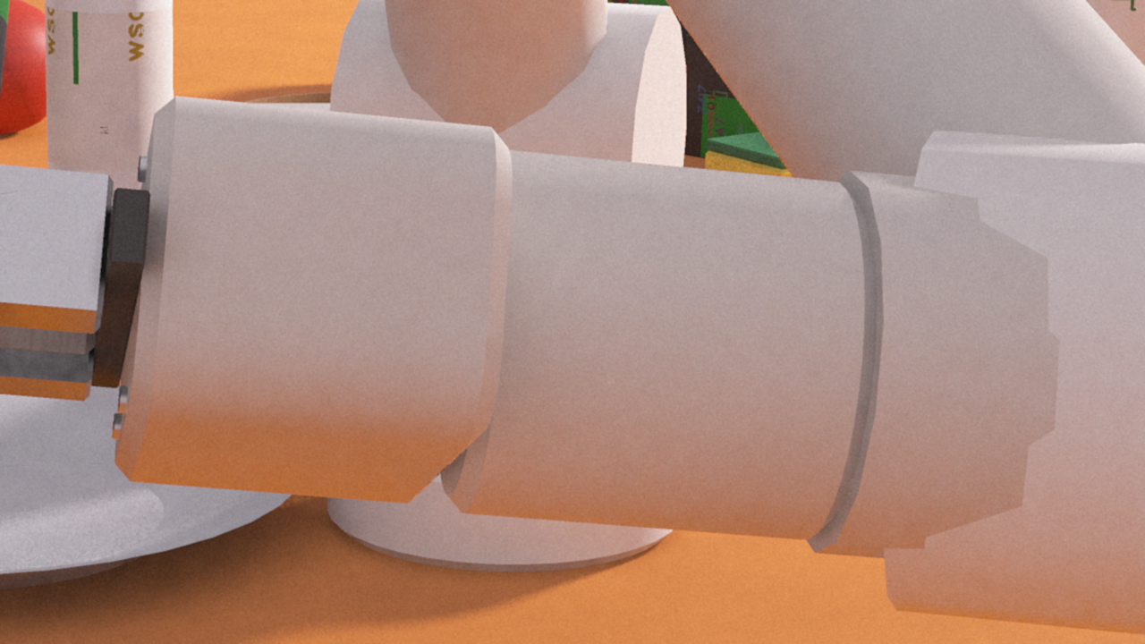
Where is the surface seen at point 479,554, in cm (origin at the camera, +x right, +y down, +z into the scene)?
(-3.1, 7.8, 105.0)

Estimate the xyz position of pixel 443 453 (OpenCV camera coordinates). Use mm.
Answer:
(-23, 23, 554)

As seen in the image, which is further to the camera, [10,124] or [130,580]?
[10,124]

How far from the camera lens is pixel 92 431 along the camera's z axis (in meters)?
1.165

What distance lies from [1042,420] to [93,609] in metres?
0.504

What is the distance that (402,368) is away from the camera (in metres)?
0.529

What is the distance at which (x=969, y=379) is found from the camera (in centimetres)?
57.0

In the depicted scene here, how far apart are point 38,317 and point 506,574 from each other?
0.526 metres

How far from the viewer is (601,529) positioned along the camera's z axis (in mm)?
1058

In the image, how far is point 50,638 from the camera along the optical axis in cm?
98.2

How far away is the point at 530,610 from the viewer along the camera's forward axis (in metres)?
1.018

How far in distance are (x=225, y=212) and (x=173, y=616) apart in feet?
1.625

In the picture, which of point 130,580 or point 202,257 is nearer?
point 202,257

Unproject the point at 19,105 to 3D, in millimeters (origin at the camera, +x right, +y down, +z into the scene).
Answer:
(-307, -120, 1740)

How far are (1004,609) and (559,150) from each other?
1.464 ft

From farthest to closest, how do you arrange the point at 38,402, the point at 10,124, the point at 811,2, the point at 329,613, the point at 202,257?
the point at 10,124, the point at 38,402, the point at 329,613, the point at 811,2, the point at 202,257

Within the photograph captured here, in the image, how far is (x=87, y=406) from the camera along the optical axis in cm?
117.8

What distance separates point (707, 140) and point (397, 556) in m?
0.645

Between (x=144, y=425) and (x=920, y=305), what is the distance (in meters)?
0.142

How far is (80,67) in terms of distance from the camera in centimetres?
147.3

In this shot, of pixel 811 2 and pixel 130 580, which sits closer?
pixel 811 2

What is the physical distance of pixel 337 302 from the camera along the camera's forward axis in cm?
52.8

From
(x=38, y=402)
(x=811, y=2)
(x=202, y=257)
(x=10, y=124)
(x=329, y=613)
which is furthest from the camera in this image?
(x=10, y=124)
